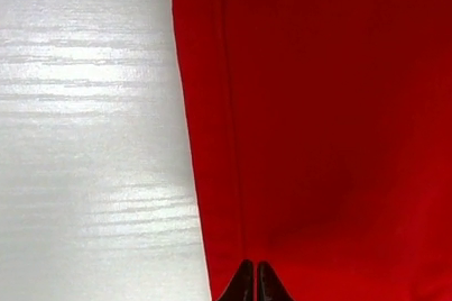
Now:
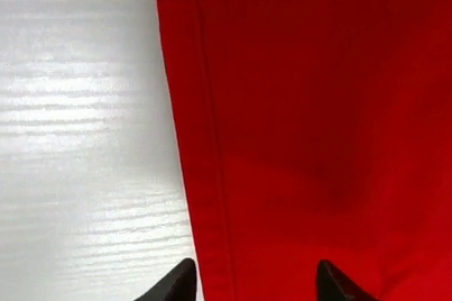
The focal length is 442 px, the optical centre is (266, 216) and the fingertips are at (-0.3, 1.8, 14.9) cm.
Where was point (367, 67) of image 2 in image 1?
[414, 64]
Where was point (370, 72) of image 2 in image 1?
[417, 69]
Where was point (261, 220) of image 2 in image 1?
[280, 233]
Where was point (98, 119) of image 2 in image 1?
[99, 113]
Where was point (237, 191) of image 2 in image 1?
[254, 199]
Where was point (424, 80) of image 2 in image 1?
out of view
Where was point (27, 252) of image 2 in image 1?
[24, 254]
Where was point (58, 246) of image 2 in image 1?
[58, 249]
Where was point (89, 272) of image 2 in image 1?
[91, 277]
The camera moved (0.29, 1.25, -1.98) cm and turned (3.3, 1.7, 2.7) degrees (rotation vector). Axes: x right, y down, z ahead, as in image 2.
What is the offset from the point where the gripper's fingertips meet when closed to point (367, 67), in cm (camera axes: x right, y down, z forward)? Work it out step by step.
Same point in image 1: (414, 64)
Lens distortion: small
With the camera's turn undone = (414, 64) rotated by (-3.3, -1.7, -2.7) degrees = (391, 87)
Parallax in x = 391 - 367 = 24 px
Pixels from centre = 391 - 266 = 125 px
Depth = (focal length * move right - pixels from centre * move ahead) / parallax = (442 * 0.29 - 125 * (-1.98)) / 24 = (128.18 - (-247.5)) / 24 = 375.68 / 24 = 15.7 cm
Right of the camera = (x - centre x) * depth / focal length = (367 - 266) * 15.7 / 442 = 3.6 cm
Down from the camera = (y - centre y) * depth / focal length = (67 - 216) * 15.7 / 442 = -5.3 cm
Offset = (right, down, depth) - fingertips = (3.6, -5.3, 15.7) - (-0.3, 1.8, 14.9) = (3.9, -7.1, 0.8) cm
Between the fingers? no
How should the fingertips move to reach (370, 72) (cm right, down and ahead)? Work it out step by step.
Same point in image 1: (417, 69)
Lens distortion: small
With the camera's turn undone = (417, 69) rotated by (-3.3, -1.7, -2.7) degrees = (394, 92)
Parallax in x = 394 - 370 = 24 px
Pixels from centre = 394 - 266 = 128 px
Depth = (focal length * move right - pixels from centre * move ahead) / parallax = (442 * 0.29 - 128 * (-1.98)) / 24 = (128.18 - (-253.44)) / 24 = 381.62 / 24 = 15.9 cm
Right of the camera = (x - centre x) * depth / focal length = (370 - 266) * 15.9 / 442 = 3.7 cm
Down from the camera = (y - centre y) * depth / focal length = (72 - 216) * 15.9 / 442 = -5.2 cm
Offset = (right, down, depth) - fingertips = (3.7, -5.2, 15.9) - (-0.3, 1.8, 14.9) = (4.0, -7.0, 1.0) cm
Between the fingers? no
